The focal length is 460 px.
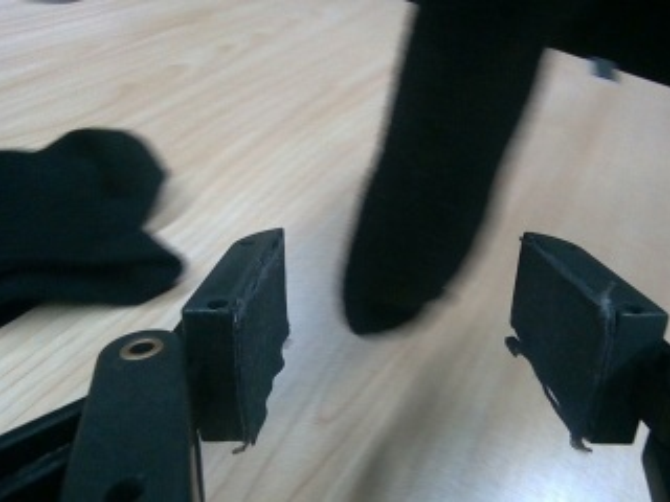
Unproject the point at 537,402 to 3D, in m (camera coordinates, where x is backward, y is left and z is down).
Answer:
(-0.163, -0.074, 0.056)

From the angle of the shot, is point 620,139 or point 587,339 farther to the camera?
point 620,139

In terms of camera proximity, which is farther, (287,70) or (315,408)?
(287,70)

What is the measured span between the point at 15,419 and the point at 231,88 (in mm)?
230

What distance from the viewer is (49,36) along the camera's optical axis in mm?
337

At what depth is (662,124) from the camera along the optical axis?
0.341 meters

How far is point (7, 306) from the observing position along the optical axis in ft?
0.540

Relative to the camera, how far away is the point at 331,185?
9.58 inches

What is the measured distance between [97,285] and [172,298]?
2.7 centimetres

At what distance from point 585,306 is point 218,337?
0.204 feet

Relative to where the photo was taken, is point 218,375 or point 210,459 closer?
point 218,375

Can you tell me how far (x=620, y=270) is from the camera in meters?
0.217

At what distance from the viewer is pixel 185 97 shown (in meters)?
0.294

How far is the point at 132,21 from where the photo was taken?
370 millimetres

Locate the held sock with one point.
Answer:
(440, 157)

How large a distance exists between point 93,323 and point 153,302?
2.2cm

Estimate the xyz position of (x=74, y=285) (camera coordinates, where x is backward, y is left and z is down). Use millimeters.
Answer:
(-170, 95, 13)

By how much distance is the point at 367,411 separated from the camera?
156 mm
